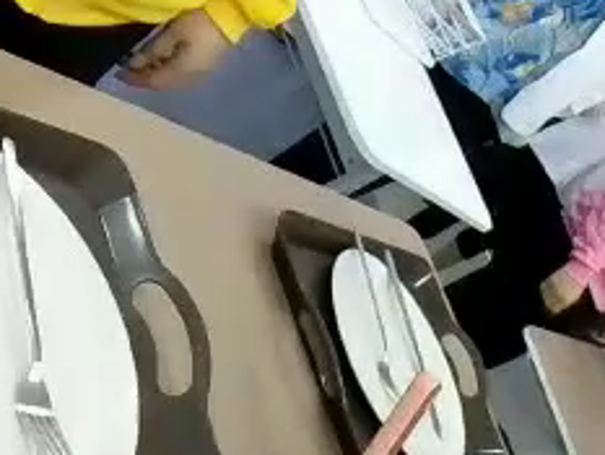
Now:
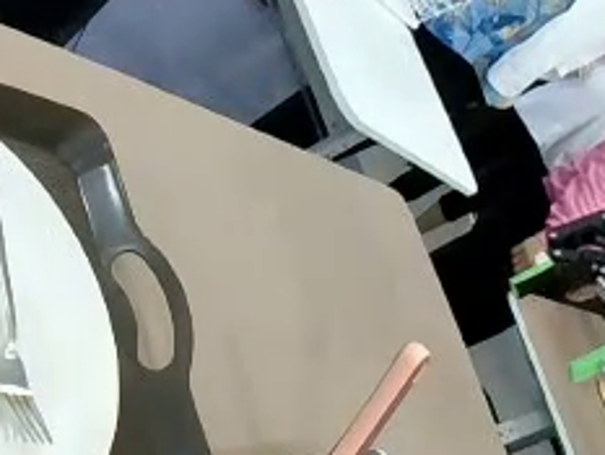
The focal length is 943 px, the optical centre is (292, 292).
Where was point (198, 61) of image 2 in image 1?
[216, 99]
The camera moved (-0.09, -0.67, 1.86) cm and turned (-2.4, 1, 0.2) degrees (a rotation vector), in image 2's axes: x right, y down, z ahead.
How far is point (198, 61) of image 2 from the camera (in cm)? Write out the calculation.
Same point in image 1: (216, 99)
Lens distortion: small
With the camera's turn undone = (216, 99) rotated by (2.4, -1, -0.2) degrees = (198, 57)
Disparity in y = 57 - 61 = -4 px, too small to triangulate
Depth by eye ~ 288.7 cm
